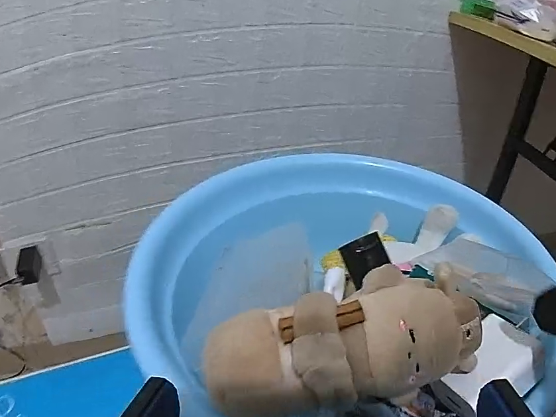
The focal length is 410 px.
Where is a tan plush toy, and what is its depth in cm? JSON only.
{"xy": [314, 354], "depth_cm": 13.5}
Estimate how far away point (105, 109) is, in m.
0.54
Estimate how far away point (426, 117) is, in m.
0.79
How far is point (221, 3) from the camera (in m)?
0.50
